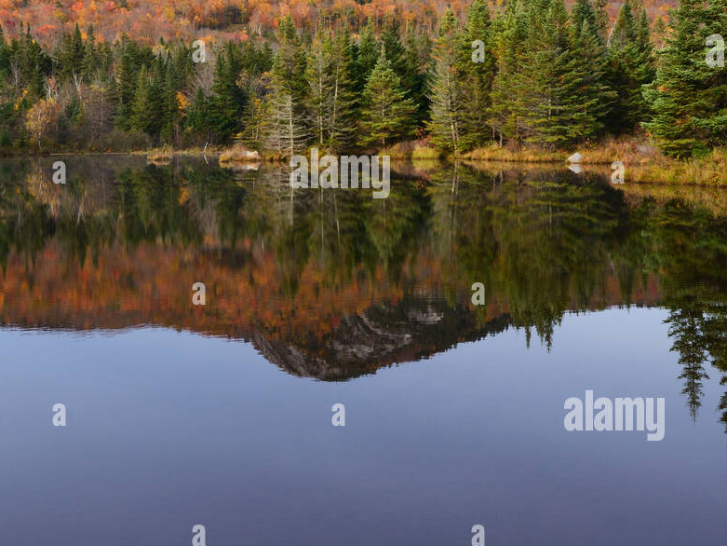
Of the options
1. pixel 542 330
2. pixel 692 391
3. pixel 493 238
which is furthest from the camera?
pixel 493 238

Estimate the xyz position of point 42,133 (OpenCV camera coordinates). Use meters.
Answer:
(-32.23, -13.96, 76.43)

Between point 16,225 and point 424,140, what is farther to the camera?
point 424,140

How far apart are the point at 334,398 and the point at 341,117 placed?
59409 millimetres

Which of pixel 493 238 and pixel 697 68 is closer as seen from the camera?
pixel 493 238

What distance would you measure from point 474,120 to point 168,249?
47.3 m

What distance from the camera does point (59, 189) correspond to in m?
31.6

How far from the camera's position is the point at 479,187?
33.4 meters

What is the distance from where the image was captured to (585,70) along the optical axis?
5319cm

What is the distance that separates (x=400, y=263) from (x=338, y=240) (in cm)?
322

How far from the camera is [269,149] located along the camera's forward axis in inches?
2545

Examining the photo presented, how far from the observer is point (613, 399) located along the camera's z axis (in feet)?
24.1

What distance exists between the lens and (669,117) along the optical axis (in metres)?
35.0

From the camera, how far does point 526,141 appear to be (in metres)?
57.3

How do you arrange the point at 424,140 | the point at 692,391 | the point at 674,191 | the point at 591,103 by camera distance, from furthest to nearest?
the point at 424,140, the point at 591,103, the point at 674,191, the point at 692,391

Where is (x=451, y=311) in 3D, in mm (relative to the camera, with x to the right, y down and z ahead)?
(1194, 518, 10755)

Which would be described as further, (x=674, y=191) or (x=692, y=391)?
(x=674, y=191)

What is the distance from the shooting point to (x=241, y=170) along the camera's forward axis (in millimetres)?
51724

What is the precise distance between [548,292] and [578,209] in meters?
12.6

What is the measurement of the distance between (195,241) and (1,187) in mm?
18839

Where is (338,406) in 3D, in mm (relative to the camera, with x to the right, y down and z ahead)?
(-231, 1205, 7167)

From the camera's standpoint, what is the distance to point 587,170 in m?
46.3

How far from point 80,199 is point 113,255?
13.3 meters
